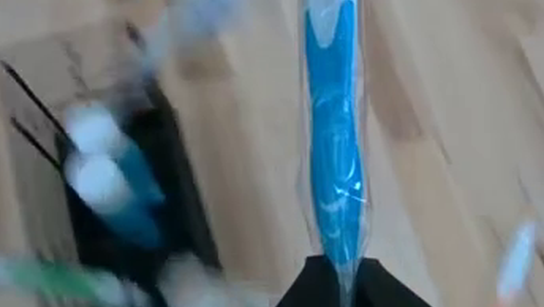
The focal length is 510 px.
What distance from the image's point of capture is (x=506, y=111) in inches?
14.86

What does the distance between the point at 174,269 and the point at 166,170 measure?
0.064 metres

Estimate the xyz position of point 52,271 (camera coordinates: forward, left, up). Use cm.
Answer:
(22.0, 9.3, -5.1)

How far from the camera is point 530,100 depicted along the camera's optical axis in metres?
0.381

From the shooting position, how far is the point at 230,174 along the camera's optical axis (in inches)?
13.98

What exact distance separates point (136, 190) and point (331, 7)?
0.599ft

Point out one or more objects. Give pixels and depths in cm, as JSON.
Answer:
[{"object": "blue wrapped brush", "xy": [329, 143], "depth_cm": 11.3}]

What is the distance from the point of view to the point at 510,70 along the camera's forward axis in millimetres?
391

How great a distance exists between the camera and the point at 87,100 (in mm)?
376

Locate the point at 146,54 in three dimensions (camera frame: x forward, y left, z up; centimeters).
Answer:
(39.2, 9.3, 7.3)

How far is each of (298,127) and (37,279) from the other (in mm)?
208

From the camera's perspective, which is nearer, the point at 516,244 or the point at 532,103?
the point at 516,244

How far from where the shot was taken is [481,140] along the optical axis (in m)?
0.368

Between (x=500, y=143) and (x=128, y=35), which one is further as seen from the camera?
(x=128, y=35)

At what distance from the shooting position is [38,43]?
1.292ft

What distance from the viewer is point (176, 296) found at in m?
0.313

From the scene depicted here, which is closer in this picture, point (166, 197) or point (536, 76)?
point (166, 197)

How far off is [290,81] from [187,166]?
0.101 m
